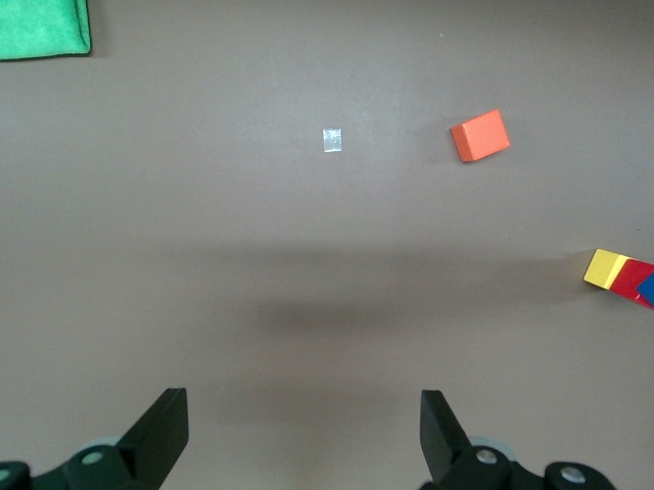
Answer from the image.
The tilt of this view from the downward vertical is 10 degrees.
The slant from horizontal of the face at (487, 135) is 2 degrees.
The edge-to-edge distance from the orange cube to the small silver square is 14.4 cm.
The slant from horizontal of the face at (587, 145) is 0 degrees.
